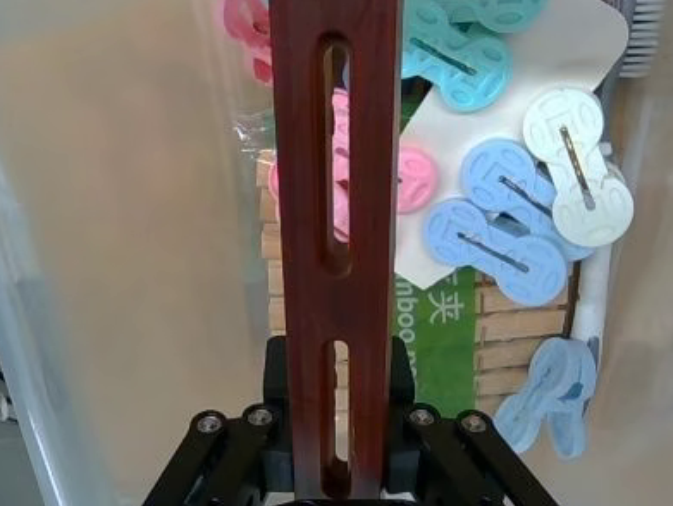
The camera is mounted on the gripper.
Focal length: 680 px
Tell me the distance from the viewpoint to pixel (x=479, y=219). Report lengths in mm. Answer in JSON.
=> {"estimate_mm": 230}
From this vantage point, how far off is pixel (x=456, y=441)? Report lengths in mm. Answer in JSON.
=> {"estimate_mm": 148}
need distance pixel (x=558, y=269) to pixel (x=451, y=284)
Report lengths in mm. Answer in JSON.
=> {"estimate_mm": 42}
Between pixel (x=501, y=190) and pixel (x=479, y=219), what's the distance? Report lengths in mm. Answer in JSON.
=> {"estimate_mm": 12}
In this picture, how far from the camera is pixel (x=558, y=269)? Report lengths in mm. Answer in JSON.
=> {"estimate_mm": 230}
